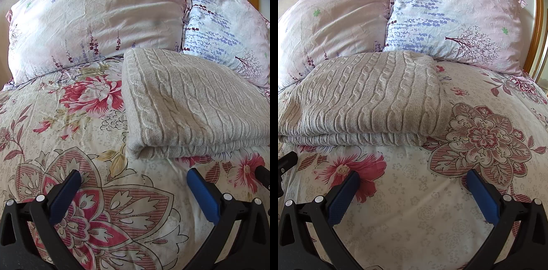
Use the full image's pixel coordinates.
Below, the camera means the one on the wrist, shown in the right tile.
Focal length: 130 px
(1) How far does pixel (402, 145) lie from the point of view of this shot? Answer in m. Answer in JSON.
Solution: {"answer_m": 0.136}
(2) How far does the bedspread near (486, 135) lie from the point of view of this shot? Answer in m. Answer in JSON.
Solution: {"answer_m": 0.142}
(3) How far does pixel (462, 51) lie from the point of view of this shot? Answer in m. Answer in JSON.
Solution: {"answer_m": 0.245}
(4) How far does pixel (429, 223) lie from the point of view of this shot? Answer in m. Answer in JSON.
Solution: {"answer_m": 0.088}
